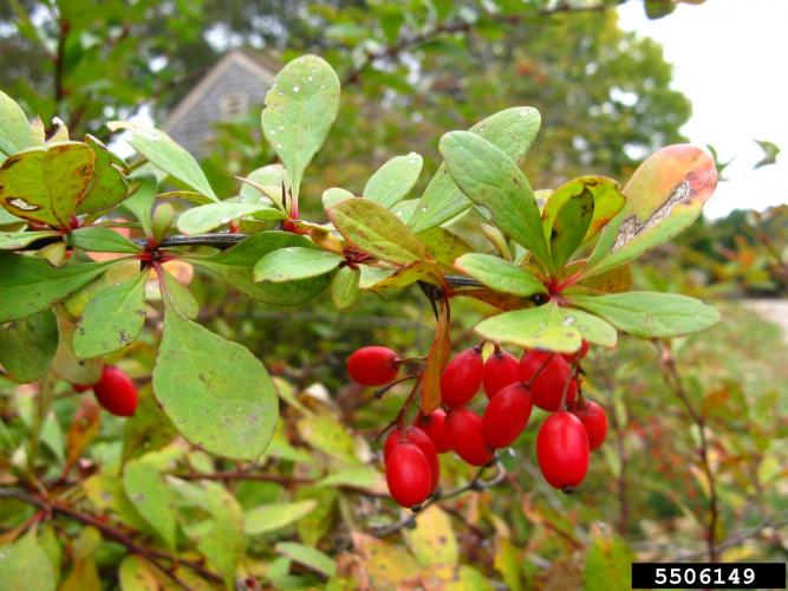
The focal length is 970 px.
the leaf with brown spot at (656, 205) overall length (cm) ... 2.2
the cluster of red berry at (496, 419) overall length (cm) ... 3.4
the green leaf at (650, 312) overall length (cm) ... 1.9
